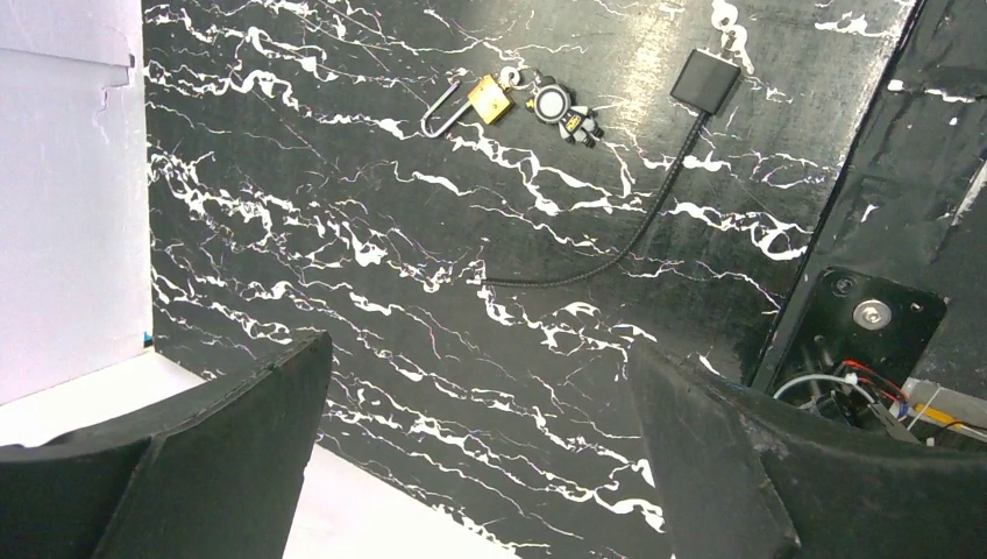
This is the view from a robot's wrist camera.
* **fingertip approach offset of the small brass padlock at pixel (494, 99) (centimeters):** 28.3
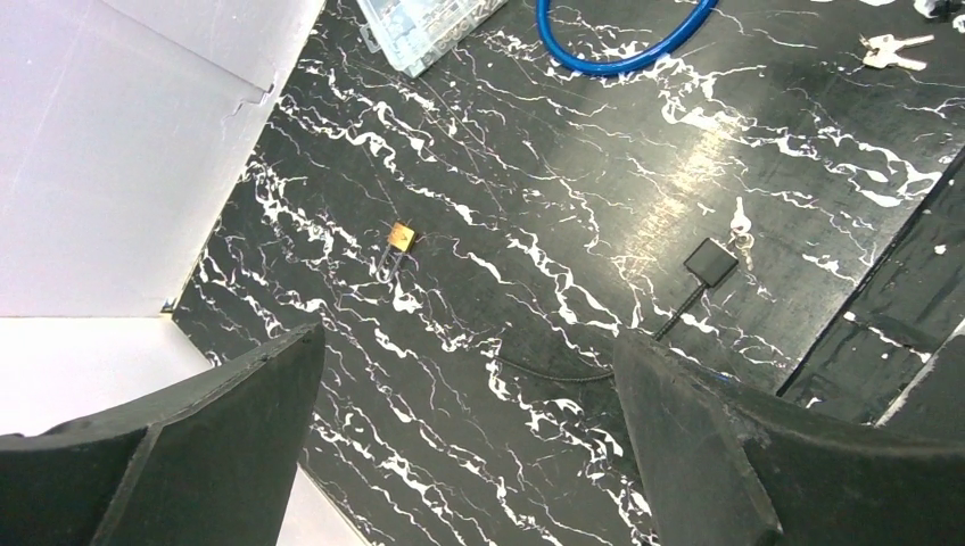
* **fingertip approach offset of the small gold padlock at pixel (397, 237) (centimeters):** 32.3
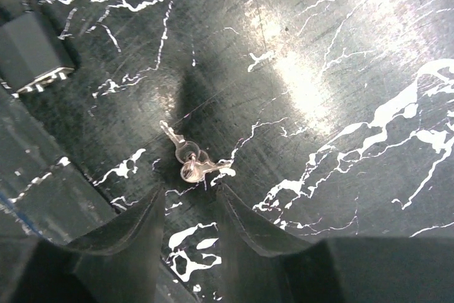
* **fingertip approach offset of the plug (centimeters):** 5.3
